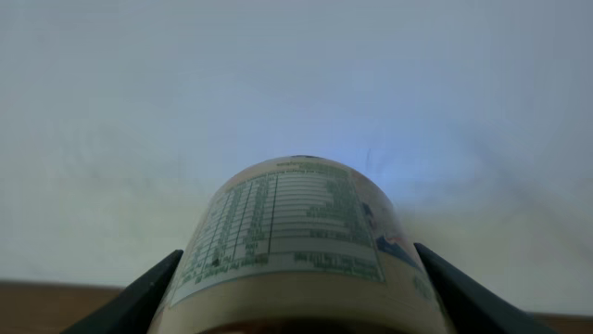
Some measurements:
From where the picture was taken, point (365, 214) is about 7.8 centimeters away.
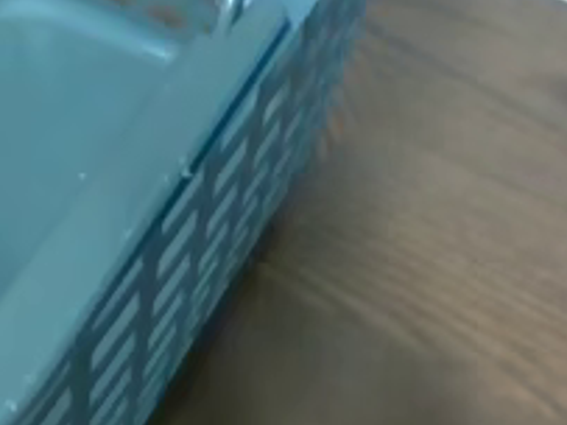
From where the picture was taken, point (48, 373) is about 16.0 centimeters away.
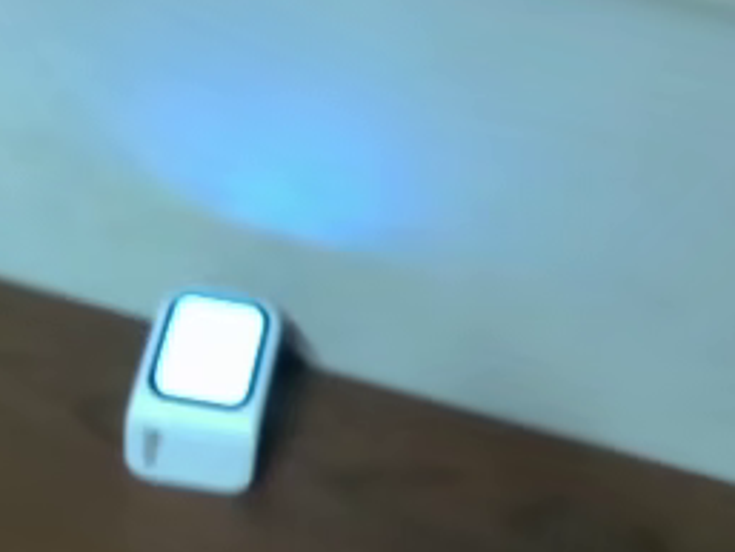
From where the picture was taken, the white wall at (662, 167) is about 56.6 centimeters away.
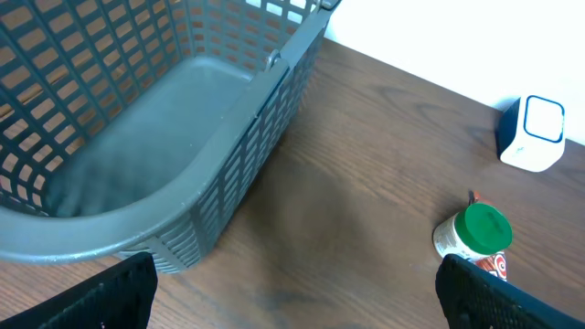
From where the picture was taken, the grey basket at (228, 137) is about 16.8 centimeters away.
